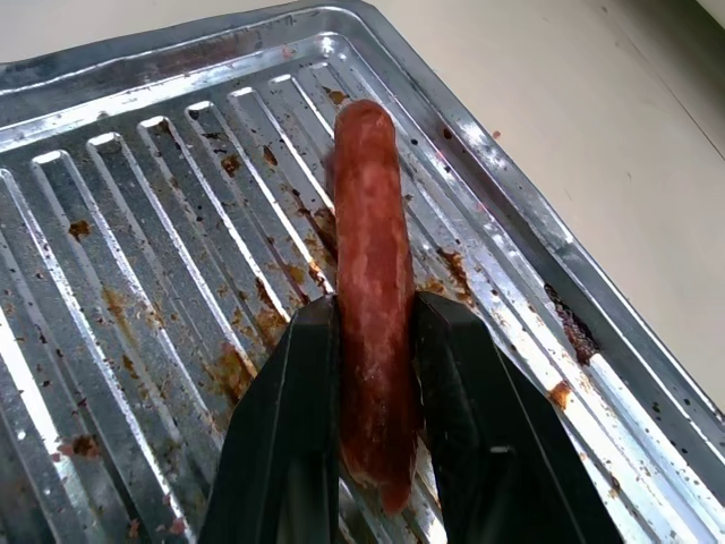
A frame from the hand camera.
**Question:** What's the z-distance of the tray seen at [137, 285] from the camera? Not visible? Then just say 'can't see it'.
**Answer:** 10.9 cm.

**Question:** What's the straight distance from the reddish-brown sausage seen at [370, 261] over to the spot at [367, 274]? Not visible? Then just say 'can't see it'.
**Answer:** 0.3 cm.

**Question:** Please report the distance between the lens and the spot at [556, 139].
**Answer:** 16.2 cm.

